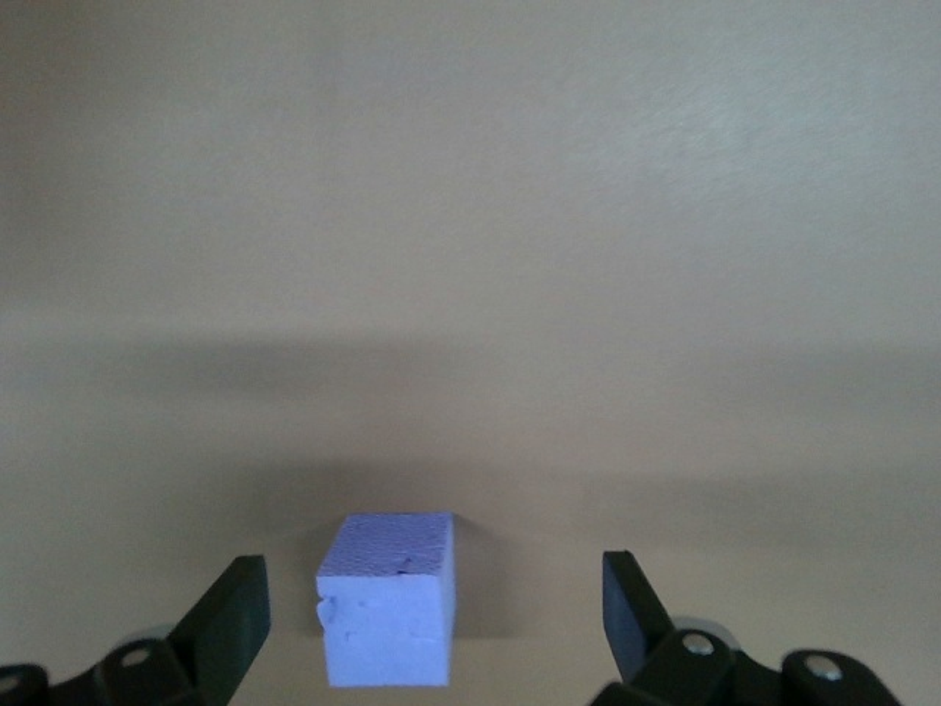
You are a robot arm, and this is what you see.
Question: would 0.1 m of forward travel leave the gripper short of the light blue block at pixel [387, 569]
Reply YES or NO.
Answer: NO

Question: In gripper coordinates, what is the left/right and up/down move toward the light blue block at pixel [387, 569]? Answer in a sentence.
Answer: To line the gripper up with the light blue block at pixel [387, 569] in its own frame, it should move 2.7 cm left and 4.7 cm down.

